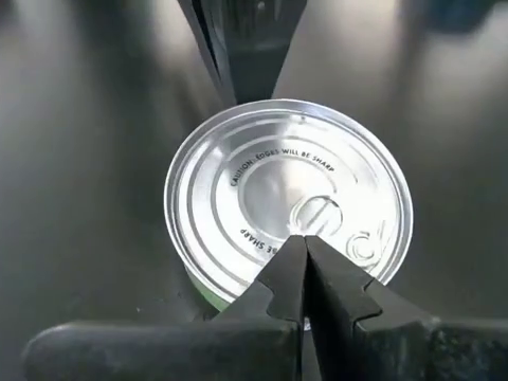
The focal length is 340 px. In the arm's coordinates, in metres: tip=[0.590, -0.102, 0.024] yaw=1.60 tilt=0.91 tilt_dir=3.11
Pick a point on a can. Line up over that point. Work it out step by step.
Can: at (289, 206)
Going straight down, the gripper lands at: (297, 277)
Offset right in the image ≈ -0.007 m
Offset up in the image ≈ 0.014 m
Image right, in the arm's axes = (cos(yaw), sin(yaw)) = (cos(1.60), sin(1.60)) = (-0.029, 1.000)
Image up, in the arm's axes = (-sin(yaw), cos(yaw)) = (-1.000, -0.029)
Move = offset right × image right + offset up × image up = -0.007 × (-0.029, 1.000) + 0.014 × (-1.000, -0.029) = (-0.014, -0.007) m
New position = tip + move = (0.590, -0.102) + (-0.014, -0.007) = (0.576, -0.109) m
Length of the move = √((-0.014)² + (-0.007)²) = 0.016 m
Lined up before the move (within 0.02 m)? 0.016 < 0.02, so yes
